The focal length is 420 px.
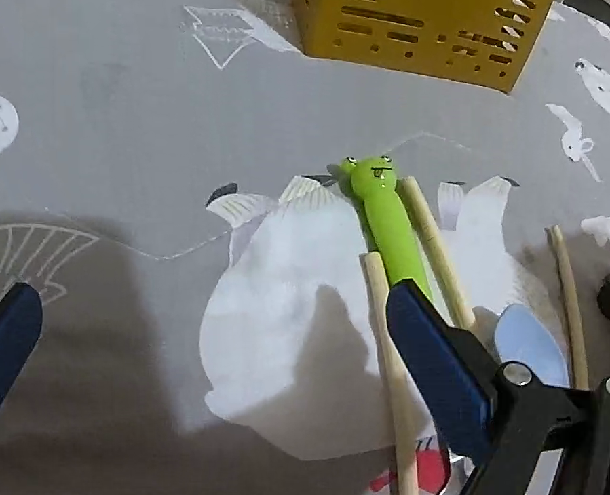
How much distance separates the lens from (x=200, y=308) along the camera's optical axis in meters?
0.130

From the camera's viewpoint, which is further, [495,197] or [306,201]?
[495,197]

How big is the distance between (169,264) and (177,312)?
1.7 cm

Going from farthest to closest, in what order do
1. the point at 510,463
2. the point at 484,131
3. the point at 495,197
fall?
the point at 484,131, the point at 495,197, the point at 510,463

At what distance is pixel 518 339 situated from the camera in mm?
135

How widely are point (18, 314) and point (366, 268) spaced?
0.374 ft

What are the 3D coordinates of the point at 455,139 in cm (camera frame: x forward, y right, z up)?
(20.5, 8.1, 5.2)

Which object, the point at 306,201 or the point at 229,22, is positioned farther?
the point at 229,22

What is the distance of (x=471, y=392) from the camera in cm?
7.7

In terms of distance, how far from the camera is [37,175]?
0.449ft

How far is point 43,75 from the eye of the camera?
0.164 meters

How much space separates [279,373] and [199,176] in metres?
0.080

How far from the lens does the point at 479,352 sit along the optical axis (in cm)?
8.7

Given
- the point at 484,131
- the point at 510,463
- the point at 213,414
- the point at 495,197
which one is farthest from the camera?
the point at 484,131

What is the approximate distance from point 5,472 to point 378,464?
0.109 meters

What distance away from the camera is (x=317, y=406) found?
0.123m

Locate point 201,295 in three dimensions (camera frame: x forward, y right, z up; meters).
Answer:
(0.132, -0.032, -0.016)

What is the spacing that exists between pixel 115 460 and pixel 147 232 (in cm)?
7.8

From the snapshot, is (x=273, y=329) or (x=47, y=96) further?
(x=47, y=96)

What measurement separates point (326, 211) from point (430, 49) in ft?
0.438

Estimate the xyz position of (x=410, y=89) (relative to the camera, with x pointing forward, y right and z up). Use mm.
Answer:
(220, 62, 85)

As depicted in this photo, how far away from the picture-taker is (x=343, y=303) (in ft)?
0.471

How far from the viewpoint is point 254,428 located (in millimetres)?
115
